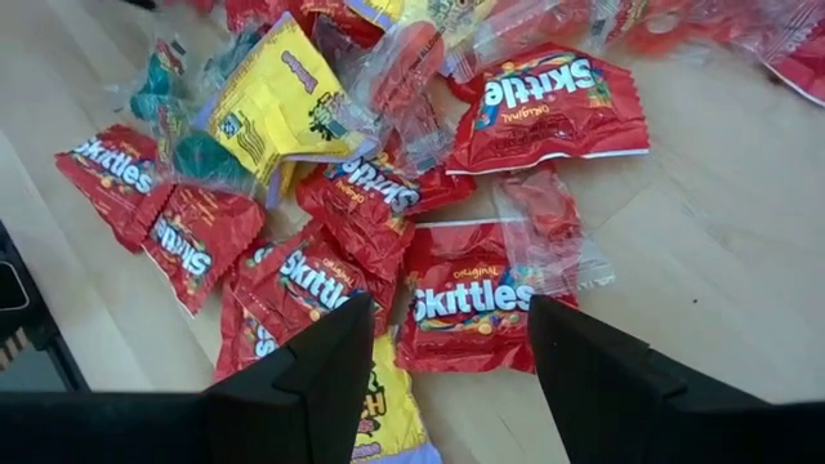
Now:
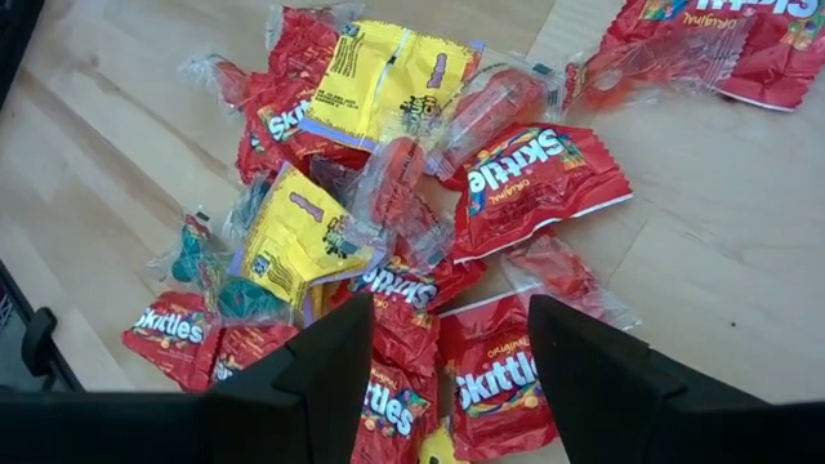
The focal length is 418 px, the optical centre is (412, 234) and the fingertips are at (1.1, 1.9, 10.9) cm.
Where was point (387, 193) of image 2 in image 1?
[394, 80]
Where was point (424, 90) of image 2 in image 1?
out of view
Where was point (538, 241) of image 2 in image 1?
[538, 174]
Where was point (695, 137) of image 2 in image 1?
[728, 110]
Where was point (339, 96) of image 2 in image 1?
out of view
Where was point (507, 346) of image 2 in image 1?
[475, 270]
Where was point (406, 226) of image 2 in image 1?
[405, 122]
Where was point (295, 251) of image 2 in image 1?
[274, 119]
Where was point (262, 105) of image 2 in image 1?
out of view
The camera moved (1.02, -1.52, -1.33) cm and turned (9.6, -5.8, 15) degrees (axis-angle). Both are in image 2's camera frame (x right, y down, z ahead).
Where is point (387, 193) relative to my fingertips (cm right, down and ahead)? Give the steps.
In image 1: (394, 80)
Lens distortion: small
Without the rotation = (394, 80) rotated by (-9.6, 5.8, -15) degrees = (407, 159)
Parallax in y = 159 - 193 = -34 px
Pixels from centre = 159 - 234 = -75 px
Depth = (focal length * move down - pixels from centre * move ahead) / parallax = (418 * (-1.52) - (-75) * (-1.33)) / (-34) = (-635.36 - 99.75) / (-34) = -735.11 / (-34) = 21.6 cm
Right of the camera = (x - centre x) * depth / focal length = (387 - 412) * 21.6 / 418 = -1.3 cm
Down from the camera = (y - centre y) * depth / focal length = (193 - 234) * 21.6 / 418 = -2.1 cm
Offset = (right, down, depth) - fingertips = (-1.3, -2.1, 21.6) - (1.1, 1.9, 10.9) = (-2.4, -4.0, 10.7) cm
Would the fingertips close on that exact spot? no
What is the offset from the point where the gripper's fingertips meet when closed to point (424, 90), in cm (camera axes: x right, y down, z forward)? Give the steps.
In image 1: out of view, so can't triangulate
Depth by eye ~ 22.7 cm
Right of the camera = (x - centre x) * depth / focal length = (424 - 412) * 22.7 / 418 = 0.7 cm
Down from the camera = (y - centre y) * depth / focal length = (90 - 234) * 22.7 / 418 = -7.8 cm
Offset = (right, down, depth) - fingertips = (0.7, -7.8, 22.7) - (1.1, 1.9, 10.9) = (-0.4, -9.7, 11.8) cm
Would the fingertips close on that exact spot? no
